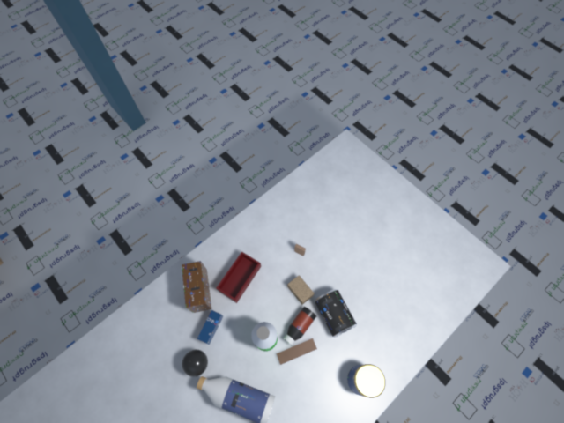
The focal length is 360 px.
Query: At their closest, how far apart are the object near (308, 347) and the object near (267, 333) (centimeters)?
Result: 1.5
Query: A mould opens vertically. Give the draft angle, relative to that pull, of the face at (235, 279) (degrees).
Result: 89
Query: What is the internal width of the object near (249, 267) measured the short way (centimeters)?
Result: 5.6
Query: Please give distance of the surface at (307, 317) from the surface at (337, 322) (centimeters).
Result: 8.3
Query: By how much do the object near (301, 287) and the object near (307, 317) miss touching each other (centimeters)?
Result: 0.8
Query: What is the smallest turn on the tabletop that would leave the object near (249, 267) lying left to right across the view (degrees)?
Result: 58
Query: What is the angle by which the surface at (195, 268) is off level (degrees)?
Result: 0
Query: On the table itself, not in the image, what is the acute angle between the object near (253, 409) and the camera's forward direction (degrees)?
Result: 70
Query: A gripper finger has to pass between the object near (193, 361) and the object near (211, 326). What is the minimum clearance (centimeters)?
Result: 2.0
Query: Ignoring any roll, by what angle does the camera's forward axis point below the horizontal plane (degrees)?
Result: 66
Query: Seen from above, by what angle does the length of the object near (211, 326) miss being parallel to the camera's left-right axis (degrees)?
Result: 66
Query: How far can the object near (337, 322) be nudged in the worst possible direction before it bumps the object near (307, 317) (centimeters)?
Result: 1.3
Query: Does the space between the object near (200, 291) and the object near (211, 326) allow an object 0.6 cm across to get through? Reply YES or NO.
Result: YES
